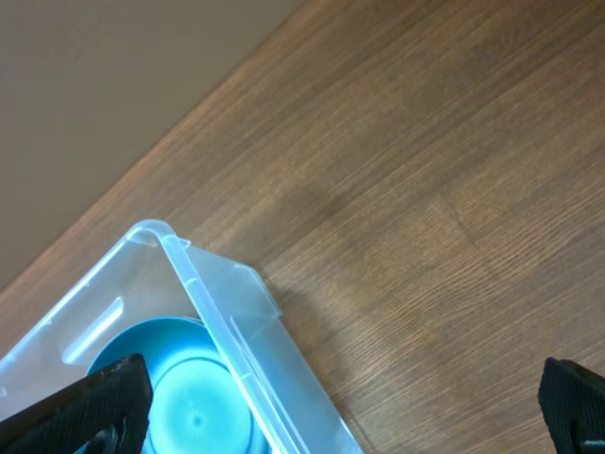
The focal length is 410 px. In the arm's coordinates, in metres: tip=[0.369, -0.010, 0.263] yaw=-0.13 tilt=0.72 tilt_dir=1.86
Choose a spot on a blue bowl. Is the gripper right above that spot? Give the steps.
Blue bowl: pixel (201, 416)
Spot straight below the gripper: (464, 333)
Offset right in the picture ≈ -0.239 m
Offset up in the picture ≈ -0.079 m
Picture right, in the arm's axes = (cos(yaw), sin(yaw)) = (cos(-0.13), sin(-0.13)) = (0.992, -0.130)
Picture up, in the arm's axes = (-sin(yaw), cos(yaw)) = (0.130, 0.992)
Move = offset right × picture right + offset up × picture up = -0.239 × (0.992, -0.130) + (-0.079) × (0.130, 0.992) = (-0.247, -0.047) m
Goal = tip + move = (0.369, -0.010) + (-0.247, -0.047) = (0.122, -0.057) m
Length of the move = √((-0.247)² + (-0.047)²) = 0.251 m
Lined up (within 0.02 m)? 0.251 ≥ 0.02, so no
